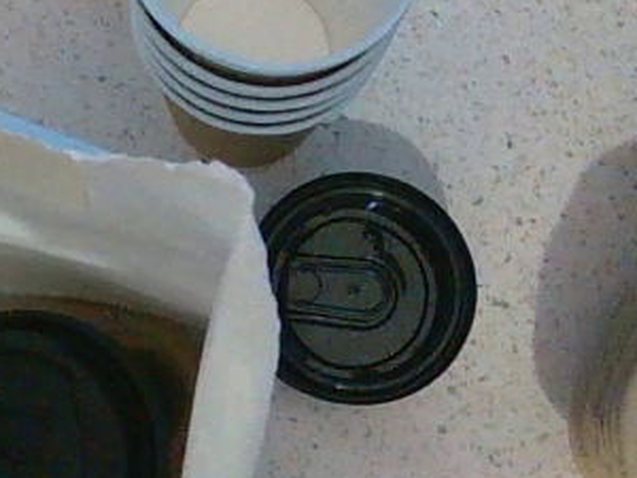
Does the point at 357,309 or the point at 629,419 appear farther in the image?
the point at 357,309

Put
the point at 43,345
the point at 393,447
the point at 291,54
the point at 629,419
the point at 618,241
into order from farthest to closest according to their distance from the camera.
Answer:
1. the point at 618,241
2. the point at 393,447
3. the point at 291,54
4. the point at 629,419
5. the point at 43,345

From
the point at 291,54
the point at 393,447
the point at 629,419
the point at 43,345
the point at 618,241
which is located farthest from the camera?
the point at 618,241

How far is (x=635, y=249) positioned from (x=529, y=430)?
97 millimetres

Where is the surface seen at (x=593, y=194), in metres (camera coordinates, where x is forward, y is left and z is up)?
(0.393, -0.124, 0.020)

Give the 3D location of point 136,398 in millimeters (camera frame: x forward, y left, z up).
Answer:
(237, 53, -46)

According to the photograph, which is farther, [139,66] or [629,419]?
[139,66]

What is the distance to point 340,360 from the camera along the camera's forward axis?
33.3 cm

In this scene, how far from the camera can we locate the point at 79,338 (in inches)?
9.31

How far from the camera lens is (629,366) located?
0.30 m

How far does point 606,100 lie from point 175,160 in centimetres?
20.4

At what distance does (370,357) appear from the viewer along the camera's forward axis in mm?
335

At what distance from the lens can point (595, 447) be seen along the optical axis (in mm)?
303

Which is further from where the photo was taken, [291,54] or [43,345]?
[291,54]

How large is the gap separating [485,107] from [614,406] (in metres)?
0.16

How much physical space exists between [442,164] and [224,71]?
16.8 centimetres

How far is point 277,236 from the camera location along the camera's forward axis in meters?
0.33

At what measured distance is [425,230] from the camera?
0.33m

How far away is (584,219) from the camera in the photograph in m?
0.39

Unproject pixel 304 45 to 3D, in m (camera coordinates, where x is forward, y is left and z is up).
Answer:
(0.321, 0.006, 0.074)

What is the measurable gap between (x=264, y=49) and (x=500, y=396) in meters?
0.18

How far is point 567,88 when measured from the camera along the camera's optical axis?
1.321ft

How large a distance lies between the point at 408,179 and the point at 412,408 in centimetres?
10.1
